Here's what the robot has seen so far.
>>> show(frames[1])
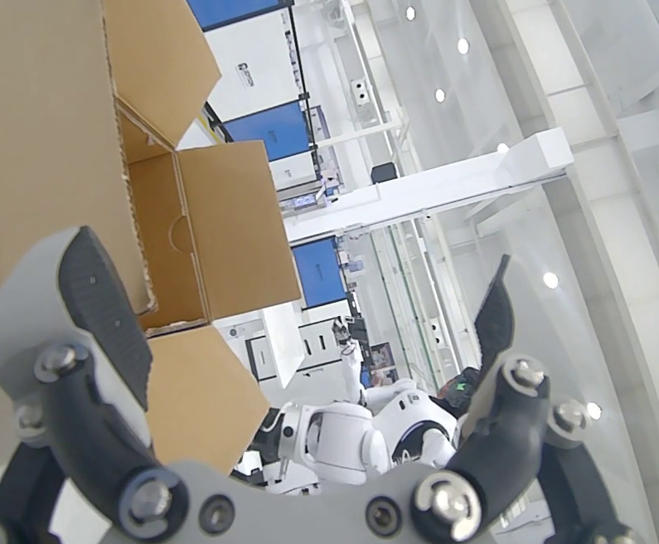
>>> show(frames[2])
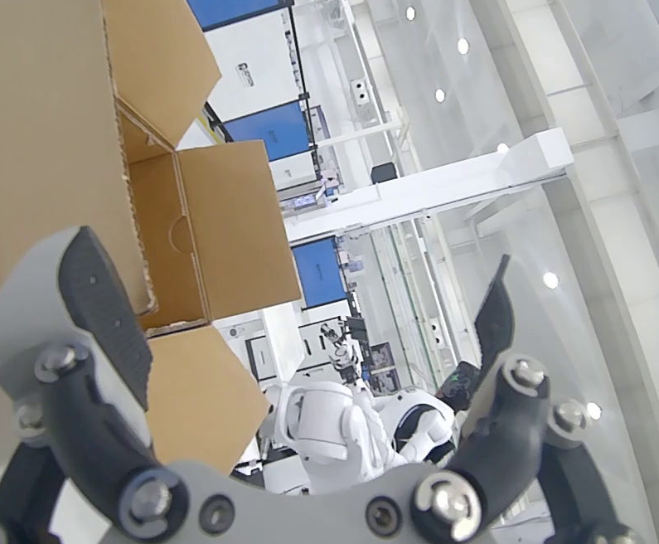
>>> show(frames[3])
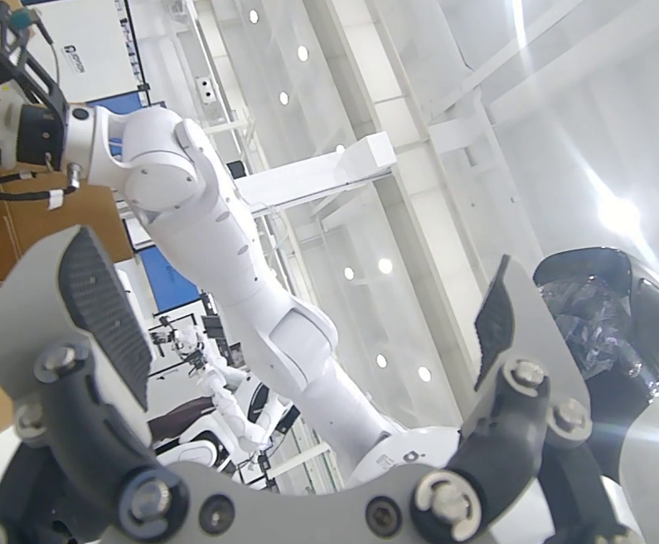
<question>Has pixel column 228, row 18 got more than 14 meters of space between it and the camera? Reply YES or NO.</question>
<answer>NO</answer>
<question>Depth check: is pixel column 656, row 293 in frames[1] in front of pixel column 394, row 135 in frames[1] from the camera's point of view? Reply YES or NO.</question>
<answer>YES</answer>
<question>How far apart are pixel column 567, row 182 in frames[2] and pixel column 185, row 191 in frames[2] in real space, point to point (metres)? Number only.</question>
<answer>5.56</answer>
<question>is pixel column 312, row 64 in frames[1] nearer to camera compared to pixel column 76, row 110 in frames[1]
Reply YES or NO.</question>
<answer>NO</answer>
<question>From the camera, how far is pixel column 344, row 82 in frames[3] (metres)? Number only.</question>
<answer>5.53</answer>
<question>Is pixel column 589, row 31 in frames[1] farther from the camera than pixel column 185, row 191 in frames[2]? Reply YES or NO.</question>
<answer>YES</answer>
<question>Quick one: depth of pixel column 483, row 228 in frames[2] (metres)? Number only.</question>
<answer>6.68</answer>
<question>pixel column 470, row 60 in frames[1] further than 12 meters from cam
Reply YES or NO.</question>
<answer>NO</answer>
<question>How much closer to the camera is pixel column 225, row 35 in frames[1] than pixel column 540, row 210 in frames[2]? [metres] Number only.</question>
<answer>2.59</answer>
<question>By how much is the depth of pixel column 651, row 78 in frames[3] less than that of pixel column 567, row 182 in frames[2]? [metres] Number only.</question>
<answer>1.79</answer>
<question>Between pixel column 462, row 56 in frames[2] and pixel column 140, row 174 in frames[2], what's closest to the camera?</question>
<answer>pixel column 140, row 174 in frames[2]</answer>
